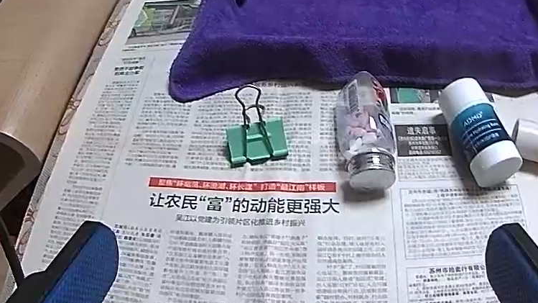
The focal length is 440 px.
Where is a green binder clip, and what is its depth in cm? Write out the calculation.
Location: (259, 140)
Opposite edges: (226, 129), (278, 118)
Size in the image = sqrt((278 - 226)^2 + (129 - 118)^2) = 53 px
Real size ≈ 3.7 cm
Distance from the camera = focal length * real size / size in the image = 440 * 3.7 / 53 = 30.7 cm
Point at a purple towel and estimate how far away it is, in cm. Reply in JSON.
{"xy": [415, 7], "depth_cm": 41.2}
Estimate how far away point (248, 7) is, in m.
0.42
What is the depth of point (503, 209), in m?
0.27
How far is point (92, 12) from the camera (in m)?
0.41
